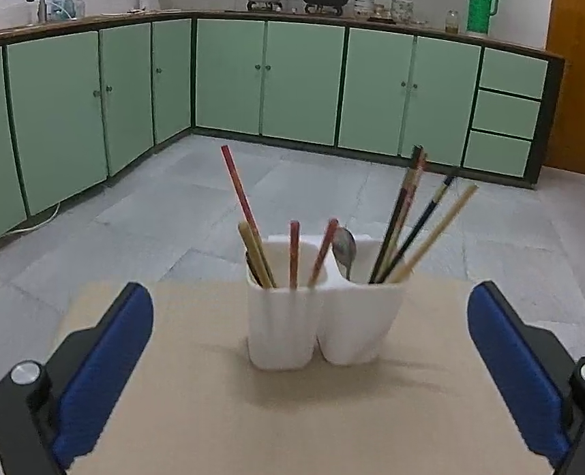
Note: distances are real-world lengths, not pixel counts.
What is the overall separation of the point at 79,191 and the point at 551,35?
280.7 centimetres

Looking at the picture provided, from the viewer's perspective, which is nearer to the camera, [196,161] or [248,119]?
[196,161]

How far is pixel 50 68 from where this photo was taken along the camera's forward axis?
1.306 metres

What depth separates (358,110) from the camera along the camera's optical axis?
2.177 metres

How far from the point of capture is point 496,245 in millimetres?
1583

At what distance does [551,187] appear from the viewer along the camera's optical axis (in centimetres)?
214.9

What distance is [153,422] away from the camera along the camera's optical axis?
0.343 metres

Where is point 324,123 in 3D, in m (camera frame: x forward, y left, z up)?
(2.277, -0.180, 0.632)

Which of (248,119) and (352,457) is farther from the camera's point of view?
(248,119)

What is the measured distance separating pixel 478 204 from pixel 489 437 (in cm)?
175.4

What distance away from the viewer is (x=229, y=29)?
2.155 metres

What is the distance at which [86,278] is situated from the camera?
1.263 metres

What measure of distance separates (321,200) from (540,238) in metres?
1.013

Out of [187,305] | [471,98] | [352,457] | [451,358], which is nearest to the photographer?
[352,457]

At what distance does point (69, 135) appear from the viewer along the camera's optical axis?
151.6 centimetres

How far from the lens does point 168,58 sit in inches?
80.92

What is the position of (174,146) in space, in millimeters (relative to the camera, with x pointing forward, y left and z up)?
(2338, 693, 517)

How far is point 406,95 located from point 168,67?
129.8 cm

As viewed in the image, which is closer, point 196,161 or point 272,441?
point 272,441

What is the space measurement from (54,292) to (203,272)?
50.2 cm

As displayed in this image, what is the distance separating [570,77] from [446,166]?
3.730 feet

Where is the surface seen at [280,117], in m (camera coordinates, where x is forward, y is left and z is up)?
(2.338, 0.071, 0.684)

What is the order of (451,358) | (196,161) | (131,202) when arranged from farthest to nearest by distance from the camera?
1. (196,161)
2. (131,202)
3. (451,358)
